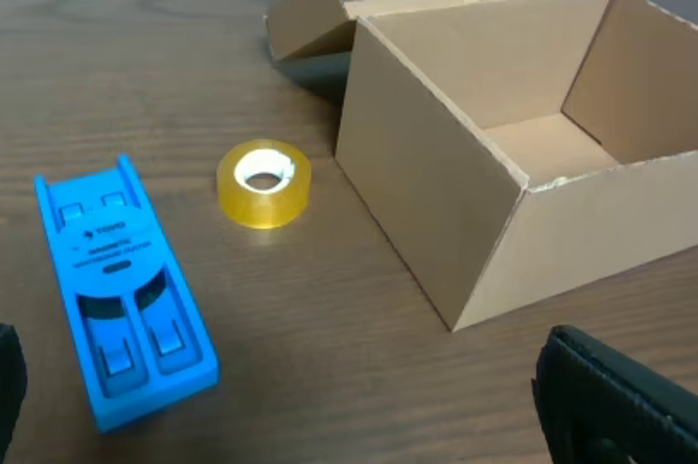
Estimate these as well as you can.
### Which direction should a lid resting on the yellow tape roll seen at [258, 208] be shifted in the image to cover the blue magnetic whiteboard duster seen at [146, 358] instead, left or right?
left

### If the yellow tape roll seen at [258, 208] is struck on the side facing toward the blue magnetic whiteboard duster seen at [146, 358], which way does it get knocked from the camera's view, left or right?
right

### In a y-up frame laid over the photo, is the y component of the offset vector from the yellow tape roll seen at [258, 208] toward the blue magnetic whiteboard duster seen at [146, 358] negative or positive?
negative

### Viewed upside down, would the yellow tape roll seen at [258, 208] look higher in the photo than the blue magnetic whiteboard duster seen at [146, 358]?
no

